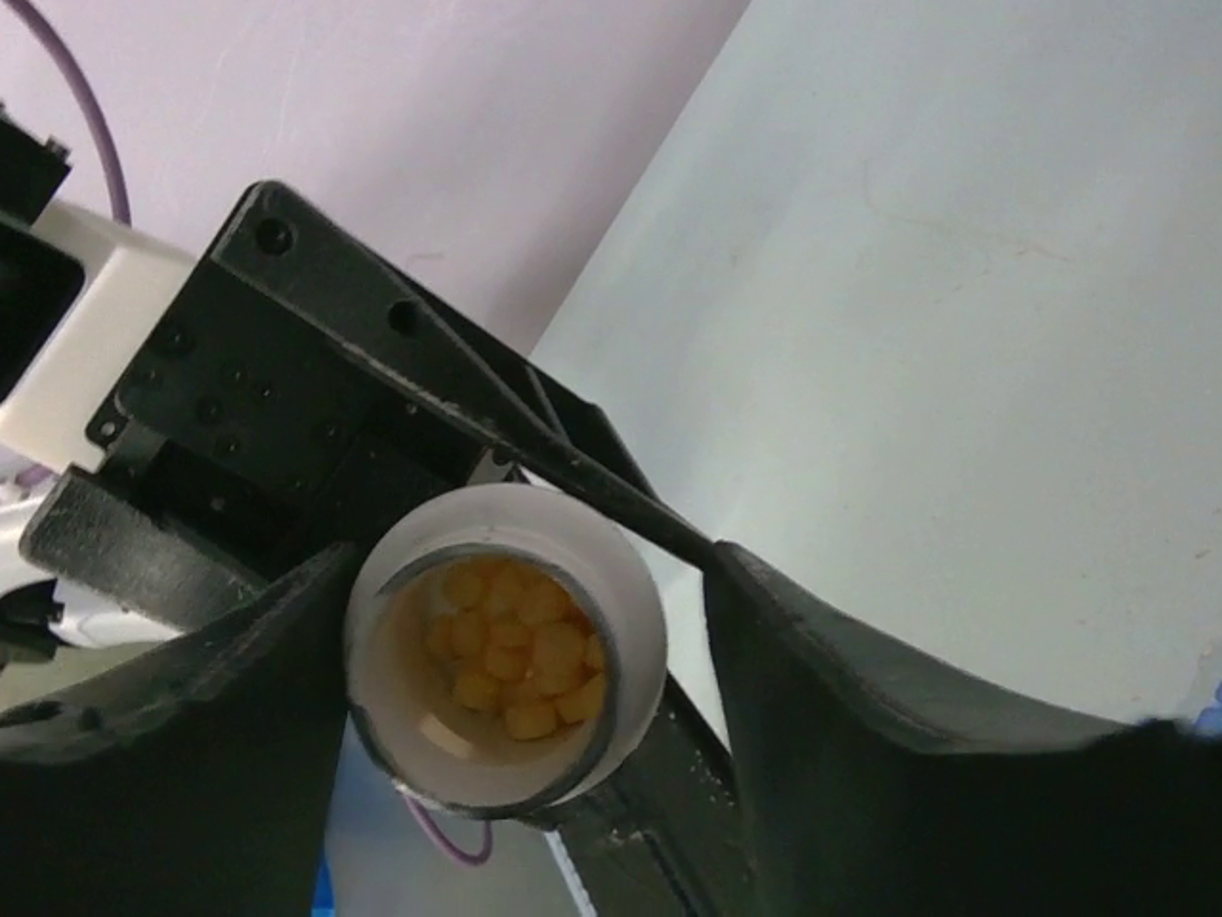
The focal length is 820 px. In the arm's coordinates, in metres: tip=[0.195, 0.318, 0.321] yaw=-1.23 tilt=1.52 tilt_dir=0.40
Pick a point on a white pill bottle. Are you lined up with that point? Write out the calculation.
White pill bottle: at (478, 774)
Where the gripper would land if lowered straight down: (1142, 799)
Gap right in the image ≈ -0.001 m
Gap up in the image ≈ -0.040 m, ignoring height (the point only appears above the landing spot because of the viewpoint)
Image right, in the arm's axes = (cos(yaw), sin(yaw)) = (cos(-1.23), sin(-1.23)) = (0.334, -0.942)
Image up, in the arm's axes = (-sin(yaw), cos(yaw)) = (0.942, 0.334)
Move = gap right · image right + gap up · image up = -0.001 · (0.334, -0.942) + (-0.040) · (0.942, 0.334) = (-0.038, -0.012) m
New position = tip + move = (0.195, 0.318) + (-0.038, -0.012) = (0.157, 0.306) m
Length of the move = √((-0.038)² + (-0.012)²) = 0.040 m
Lined up (within 0.02 m)? 0.040 ≥ 0.02, so no
